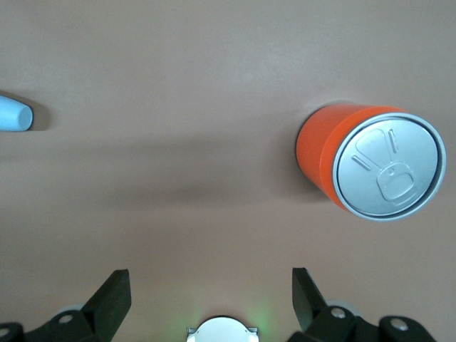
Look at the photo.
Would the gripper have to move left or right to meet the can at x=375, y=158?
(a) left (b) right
(b) right
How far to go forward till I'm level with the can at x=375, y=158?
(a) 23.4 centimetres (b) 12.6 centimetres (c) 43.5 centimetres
(a) 23.4 centimetres
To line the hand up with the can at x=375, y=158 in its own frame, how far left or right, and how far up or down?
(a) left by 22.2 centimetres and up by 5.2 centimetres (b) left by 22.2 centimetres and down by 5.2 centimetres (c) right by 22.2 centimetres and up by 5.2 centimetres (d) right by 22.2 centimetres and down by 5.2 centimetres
(c) right by 22.2 centimetres and up by 5.2 centimetres
